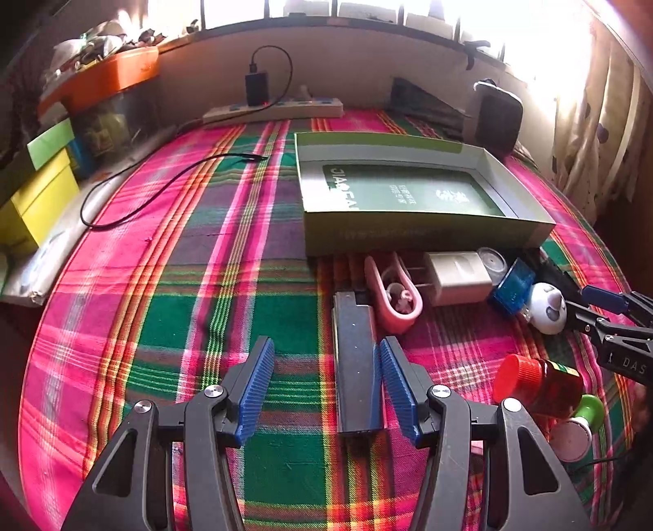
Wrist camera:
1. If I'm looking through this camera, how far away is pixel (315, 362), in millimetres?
Approximately 122 mm
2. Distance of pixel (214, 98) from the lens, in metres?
Approximately 0.406 m
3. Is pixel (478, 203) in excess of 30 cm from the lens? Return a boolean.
False
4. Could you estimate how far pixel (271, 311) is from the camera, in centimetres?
Approximately 13.9 cm
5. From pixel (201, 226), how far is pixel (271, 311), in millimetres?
Approximately 103 mm
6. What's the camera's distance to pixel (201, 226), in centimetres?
Approximately 18.4 cm
